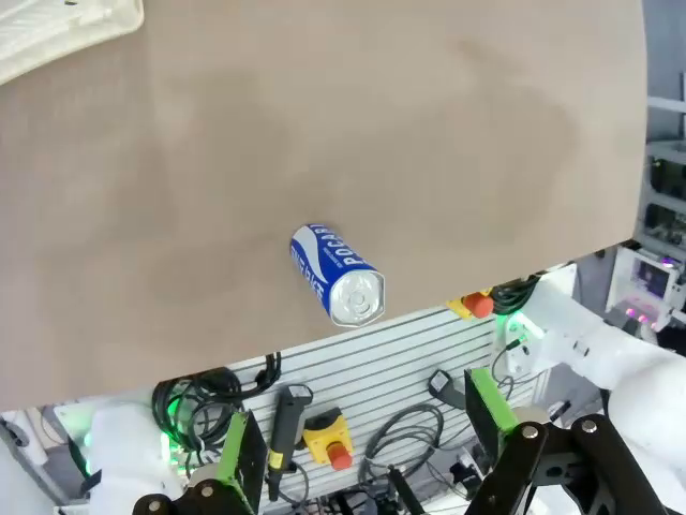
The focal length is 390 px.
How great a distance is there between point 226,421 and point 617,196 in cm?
78.1

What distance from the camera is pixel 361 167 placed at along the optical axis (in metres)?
0.402

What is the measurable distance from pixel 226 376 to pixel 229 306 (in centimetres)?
21.2

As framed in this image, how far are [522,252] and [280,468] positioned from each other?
21.46 inches

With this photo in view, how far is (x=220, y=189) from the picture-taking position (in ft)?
1.177

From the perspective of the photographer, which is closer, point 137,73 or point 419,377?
point 137,73

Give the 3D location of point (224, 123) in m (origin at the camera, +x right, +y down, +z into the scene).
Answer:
(-0.112, -0.132, 0.337)

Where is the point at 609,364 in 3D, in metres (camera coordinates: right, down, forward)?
(0.456, 0.171, 0.543)

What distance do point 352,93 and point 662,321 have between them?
249.7 centimetres

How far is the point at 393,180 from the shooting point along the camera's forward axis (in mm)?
420

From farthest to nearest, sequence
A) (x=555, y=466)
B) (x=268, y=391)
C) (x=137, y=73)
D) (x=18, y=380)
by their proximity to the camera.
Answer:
(x=268, y=391)
(x=18, y=380)
(x=137, y=73)
(x=555, y=466)

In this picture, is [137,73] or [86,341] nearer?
[137,73]

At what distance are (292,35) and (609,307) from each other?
2808 mm

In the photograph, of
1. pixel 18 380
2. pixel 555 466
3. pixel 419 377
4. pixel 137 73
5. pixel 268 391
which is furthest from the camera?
pixel 419 377

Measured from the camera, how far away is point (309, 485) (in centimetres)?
75.1

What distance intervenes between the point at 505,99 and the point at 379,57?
0.179m

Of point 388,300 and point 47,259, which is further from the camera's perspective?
point 388,300

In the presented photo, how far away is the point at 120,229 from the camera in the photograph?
335 millimetres

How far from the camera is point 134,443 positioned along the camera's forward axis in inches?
18.13

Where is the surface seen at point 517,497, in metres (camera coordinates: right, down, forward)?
(0.040, 0.053, 0.071)

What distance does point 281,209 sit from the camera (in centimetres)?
38.8

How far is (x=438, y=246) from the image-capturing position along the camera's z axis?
18.64 inches

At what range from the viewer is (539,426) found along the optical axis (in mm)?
92
